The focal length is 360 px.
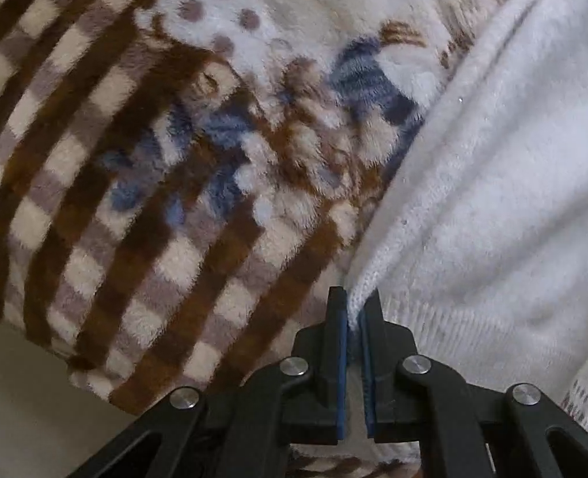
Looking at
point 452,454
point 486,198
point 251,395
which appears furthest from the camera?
point 486,198

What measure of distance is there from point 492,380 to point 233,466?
14.0 cm

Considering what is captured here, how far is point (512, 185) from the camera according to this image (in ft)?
0.42

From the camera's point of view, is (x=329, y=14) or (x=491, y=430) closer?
(x=491, y=430)

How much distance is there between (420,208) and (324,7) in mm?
101

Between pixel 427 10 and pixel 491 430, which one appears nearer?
pixel 491 430

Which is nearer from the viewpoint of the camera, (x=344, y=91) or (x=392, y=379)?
(x=392, y=379)

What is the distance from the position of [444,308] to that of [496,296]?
2.9cm

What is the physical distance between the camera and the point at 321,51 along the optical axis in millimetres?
141

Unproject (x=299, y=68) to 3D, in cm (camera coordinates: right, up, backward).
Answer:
(0.1, 7.3, -14.0)

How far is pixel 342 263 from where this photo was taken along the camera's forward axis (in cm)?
14.8

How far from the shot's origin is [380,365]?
0.08 m

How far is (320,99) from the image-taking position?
0.14m

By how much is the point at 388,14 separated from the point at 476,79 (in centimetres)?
5.3

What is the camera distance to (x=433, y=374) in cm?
7.3

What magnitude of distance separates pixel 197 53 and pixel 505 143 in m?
0.14

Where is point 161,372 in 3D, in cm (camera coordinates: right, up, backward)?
(-6.1, -6.1, -14.4)

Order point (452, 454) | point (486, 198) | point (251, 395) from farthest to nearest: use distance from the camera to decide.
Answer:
point (486, 198), point (251, 395), point (452, 454)

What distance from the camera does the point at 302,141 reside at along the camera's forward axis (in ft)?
0.47

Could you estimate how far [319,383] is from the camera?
7.9 cm

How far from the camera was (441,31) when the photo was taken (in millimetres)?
145

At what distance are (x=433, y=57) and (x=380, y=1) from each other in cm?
3.8

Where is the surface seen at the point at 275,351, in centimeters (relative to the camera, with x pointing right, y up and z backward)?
(-0.9, -4.9, -14.9)
